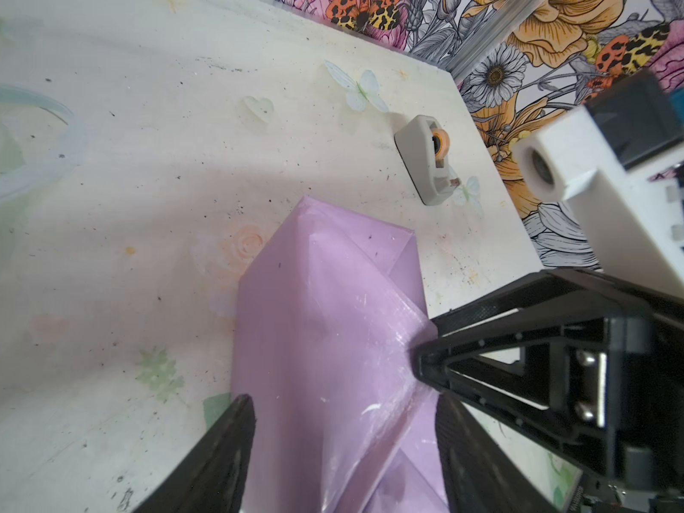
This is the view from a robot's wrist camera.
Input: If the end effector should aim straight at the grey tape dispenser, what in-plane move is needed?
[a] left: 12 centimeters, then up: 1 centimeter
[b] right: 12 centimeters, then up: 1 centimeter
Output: [b]
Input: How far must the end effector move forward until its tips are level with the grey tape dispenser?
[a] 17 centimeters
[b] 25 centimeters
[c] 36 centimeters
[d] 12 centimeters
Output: [c]
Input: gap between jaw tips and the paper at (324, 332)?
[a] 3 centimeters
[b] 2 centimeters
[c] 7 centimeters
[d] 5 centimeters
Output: [a]
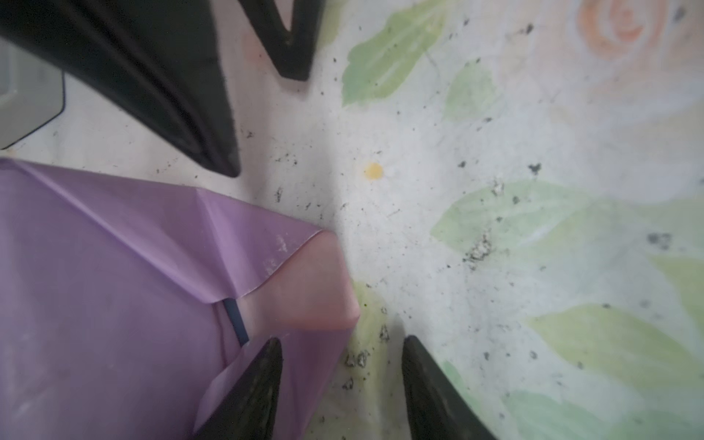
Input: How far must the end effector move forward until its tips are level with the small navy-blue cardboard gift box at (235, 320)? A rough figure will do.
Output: 3 centimeters
